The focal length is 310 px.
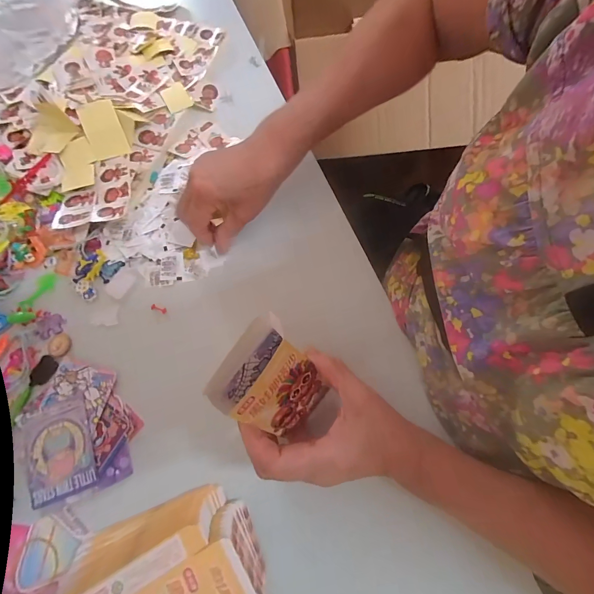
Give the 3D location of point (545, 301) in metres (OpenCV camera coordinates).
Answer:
(0.151, 0.003, 0.191)

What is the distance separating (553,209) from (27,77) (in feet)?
1.960

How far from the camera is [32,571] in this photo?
27.1 cm

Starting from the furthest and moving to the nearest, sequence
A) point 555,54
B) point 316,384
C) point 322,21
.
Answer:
point 322,21, point 316,384, point 555,54

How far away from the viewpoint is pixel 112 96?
0.395 m

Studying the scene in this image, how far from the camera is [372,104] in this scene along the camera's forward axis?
1.028 ft

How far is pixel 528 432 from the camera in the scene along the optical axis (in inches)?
8.12

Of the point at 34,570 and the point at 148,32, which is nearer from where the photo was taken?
the point at 34,570

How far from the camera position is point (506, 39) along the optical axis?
20.2cm

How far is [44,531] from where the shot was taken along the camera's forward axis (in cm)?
27.8

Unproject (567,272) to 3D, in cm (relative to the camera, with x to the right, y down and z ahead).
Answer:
(14.9, -1.3, 17.2)

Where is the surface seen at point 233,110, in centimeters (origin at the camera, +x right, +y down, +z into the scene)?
(-8.2, -23.8, 40.0)

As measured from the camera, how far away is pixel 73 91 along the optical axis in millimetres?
390

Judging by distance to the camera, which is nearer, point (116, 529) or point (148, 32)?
point (116, 529)

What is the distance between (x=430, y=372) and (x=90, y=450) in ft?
1.053

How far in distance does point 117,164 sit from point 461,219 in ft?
1.235

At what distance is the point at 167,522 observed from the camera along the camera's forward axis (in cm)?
25.4

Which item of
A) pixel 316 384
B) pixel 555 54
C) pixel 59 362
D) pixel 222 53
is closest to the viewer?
pixel 555 54

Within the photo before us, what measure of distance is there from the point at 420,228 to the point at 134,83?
1.329 ft

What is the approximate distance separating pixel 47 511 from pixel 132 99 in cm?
45.4

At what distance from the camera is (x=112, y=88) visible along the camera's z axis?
15.78 inches

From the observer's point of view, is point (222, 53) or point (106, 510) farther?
point (222, 53)

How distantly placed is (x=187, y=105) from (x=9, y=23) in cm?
20.8
